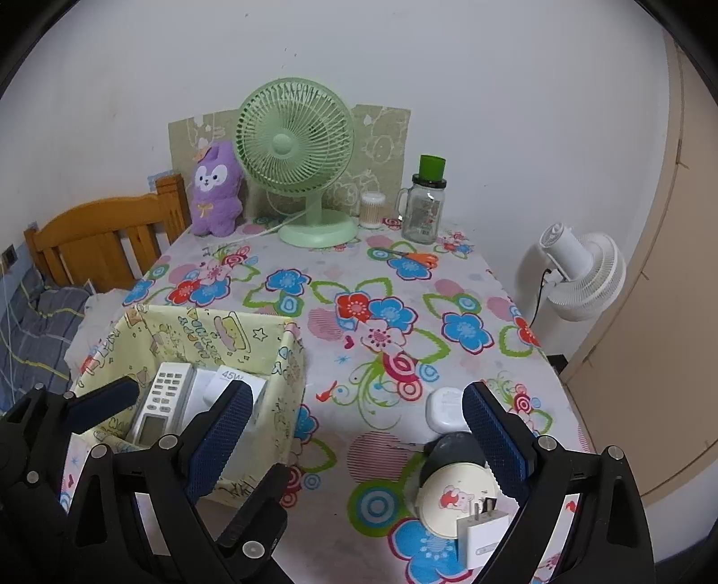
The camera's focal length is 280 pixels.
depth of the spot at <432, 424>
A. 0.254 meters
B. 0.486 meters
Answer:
A
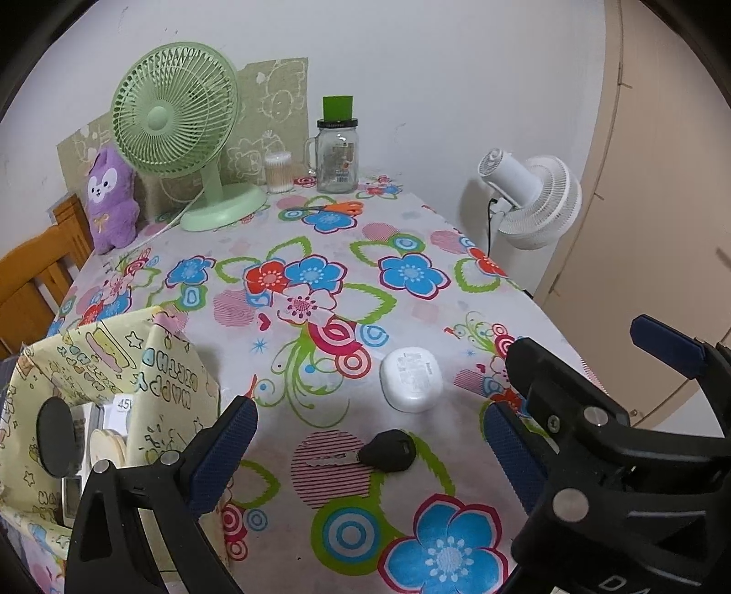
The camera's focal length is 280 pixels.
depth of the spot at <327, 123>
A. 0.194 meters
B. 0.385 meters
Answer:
B
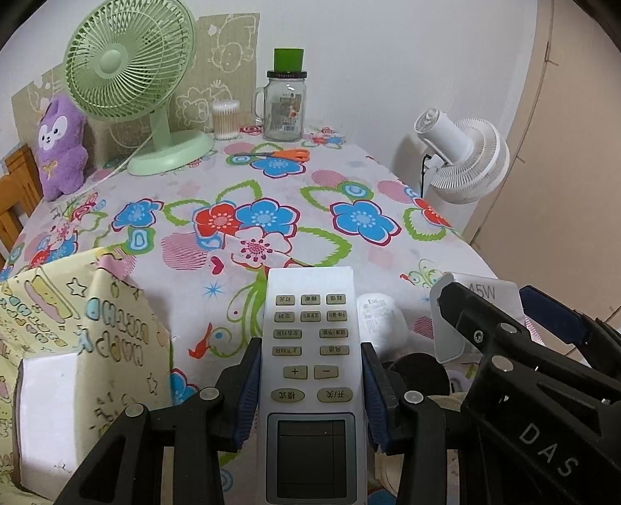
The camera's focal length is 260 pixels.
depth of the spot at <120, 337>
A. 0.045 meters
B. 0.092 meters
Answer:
B
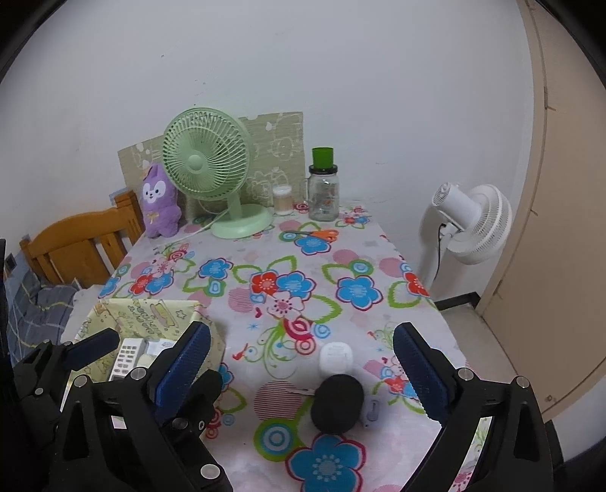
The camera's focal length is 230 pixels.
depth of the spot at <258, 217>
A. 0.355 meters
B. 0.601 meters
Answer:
B
